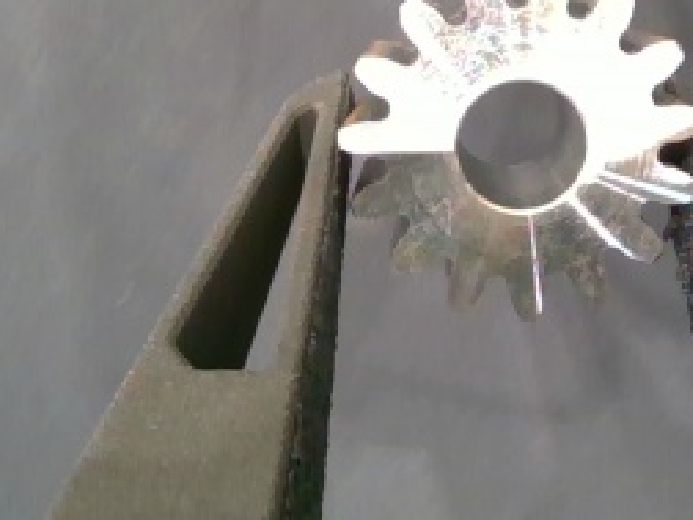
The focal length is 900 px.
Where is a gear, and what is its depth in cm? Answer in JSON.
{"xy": [518, 221], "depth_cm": 10.4}
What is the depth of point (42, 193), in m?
0.199
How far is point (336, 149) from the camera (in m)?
0.103
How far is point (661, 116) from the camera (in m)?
0.103
